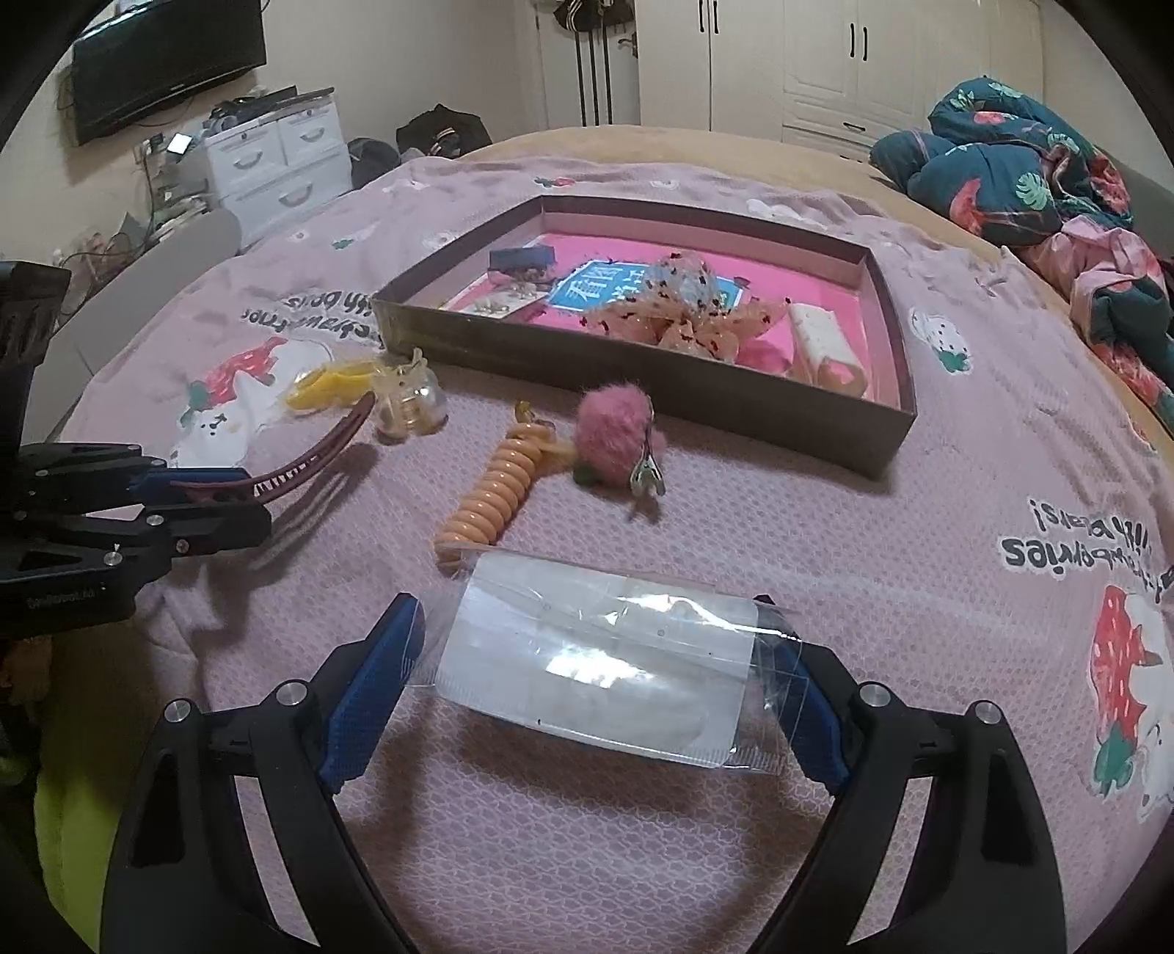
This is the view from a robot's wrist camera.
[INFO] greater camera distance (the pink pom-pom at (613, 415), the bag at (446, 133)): bag
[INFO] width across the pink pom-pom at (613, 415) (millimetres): 27
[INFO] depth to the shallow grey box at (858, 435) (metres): 0.169
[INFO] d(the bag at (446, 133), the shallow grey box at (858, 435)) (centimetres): 236.3
